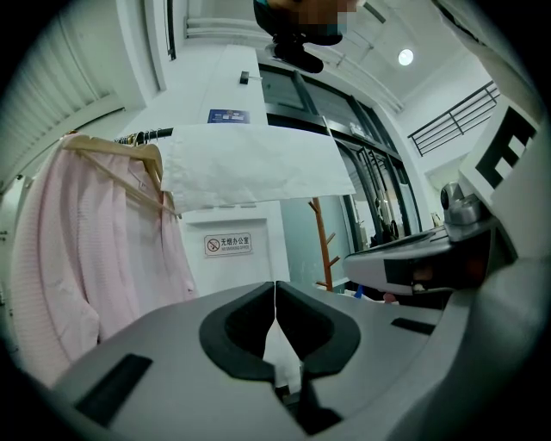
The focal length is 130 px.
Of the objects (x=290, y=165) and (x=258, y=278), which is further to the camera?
(x=258, y=278)

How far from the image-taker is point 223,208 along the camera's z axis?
676 millimetres

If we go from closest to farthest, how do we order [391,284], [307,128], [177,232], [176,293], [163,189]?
1. [391,284]
2. [163,189]
3. [176,293]
4. [177,232]
5. [307,128]

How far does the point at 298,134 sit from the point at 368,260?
1.483 feet

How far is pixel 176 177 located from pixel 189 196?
0.232ft

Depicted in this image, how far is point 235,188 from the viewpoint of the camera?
1.003 feet

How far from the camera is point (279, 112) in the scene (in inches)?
54.03

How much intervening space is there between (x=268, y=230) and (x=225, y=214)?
25.1 cm

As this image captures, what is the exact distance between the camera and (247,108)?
88.0 centimetres

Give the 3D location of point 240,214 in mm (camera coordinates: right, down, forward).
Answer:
(-196, -14, 698)

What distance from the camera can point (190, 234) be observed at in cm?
63.5

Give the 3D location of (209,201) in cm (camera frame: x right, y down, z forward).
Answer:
(-15.7, -3.8, 28.6)

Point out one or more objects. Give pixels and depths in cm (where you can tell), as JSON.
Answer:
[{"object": "pink garment", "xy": [95, 251]}, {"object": "white cloth", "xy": [254, 168], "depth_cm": 33.0}, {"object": "wooden hanger", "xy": [113, 147]}]

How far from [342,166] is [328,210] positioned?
3.579 ft

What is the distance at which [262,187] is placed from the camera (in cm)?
32.5

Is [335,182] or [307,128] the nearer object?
[335,182]

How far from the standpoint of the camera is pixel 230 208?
0.686 metres

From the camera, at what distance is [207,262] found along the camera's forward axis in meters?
0.644
